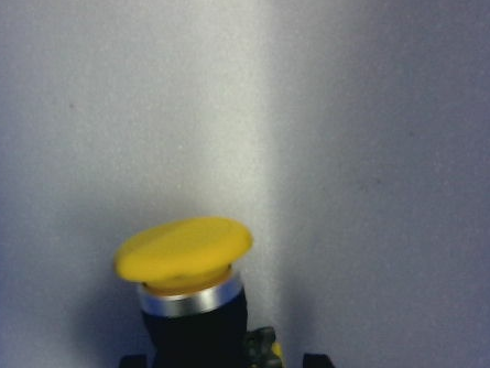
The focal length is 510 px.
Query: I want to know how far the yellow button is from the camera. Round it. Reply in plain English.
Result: The camera is 13 centimeters from the yellow button.
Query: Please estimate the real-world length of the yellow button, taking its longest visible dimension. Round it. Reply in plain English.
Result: Somewhere around 4 centimeters.
